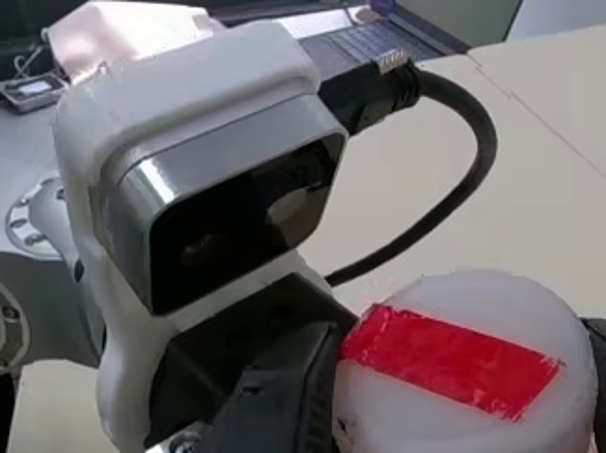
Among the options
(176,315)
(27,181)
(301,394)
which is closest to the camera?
(301,394)

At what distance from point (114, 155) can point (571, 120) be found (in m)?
0.526

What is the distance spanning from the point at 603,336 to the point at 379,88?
9.2 centimetres

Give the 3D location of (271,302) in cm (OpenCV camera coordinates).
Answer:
(-0.7, 1.9, 17.7)

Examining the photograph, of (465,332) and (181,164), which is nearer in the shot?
(465,332)

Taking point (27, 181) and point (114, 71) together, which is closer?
point (114, 71)

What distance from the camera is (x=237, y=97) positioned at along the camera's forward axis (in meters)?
0.129

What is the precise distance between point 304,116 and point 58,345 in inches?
5.60

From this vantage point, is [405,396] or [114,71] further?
[114,71]

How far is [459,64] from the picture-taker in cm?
70.1

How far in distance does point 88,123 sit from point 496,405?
0.081 m

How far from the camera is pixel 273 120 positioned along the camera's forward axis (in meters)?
0.130

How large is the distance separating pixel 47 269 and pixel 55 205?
0.75 inches

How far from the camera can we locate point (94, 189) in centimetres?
13.0

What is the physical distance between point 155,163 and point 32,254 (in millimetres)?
107

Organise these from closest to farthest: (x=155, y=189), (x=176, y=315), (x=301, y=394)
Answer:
1. (x=301, y=394)
2. (x=155, y=189)
3. (x=176, y=315)

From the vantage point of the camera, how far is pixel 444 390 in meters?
0.085

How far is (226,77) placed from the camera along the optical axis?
0.426ft

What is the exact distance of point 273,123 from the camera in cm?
12.9

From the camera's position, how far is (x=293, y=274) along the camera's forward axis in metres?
0.186

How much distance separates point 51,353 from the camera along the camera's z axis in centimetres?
24.0

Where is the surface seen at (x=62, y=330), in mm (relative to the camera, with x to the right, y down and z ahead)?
(-73, 32, 232)

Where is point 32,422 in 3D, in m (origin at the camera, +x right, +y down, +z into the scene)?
(-0.135, 0.099, 0.380)
